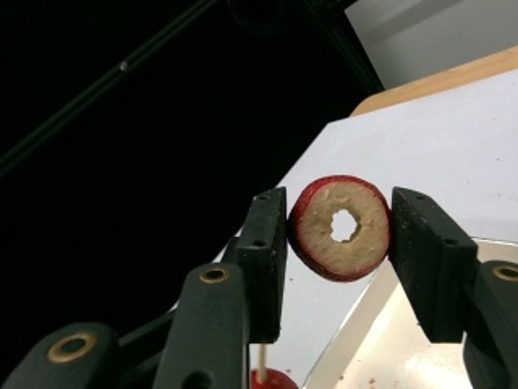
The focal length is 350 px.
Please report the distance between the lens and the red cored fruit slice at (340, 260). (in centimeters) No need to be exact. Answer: 8
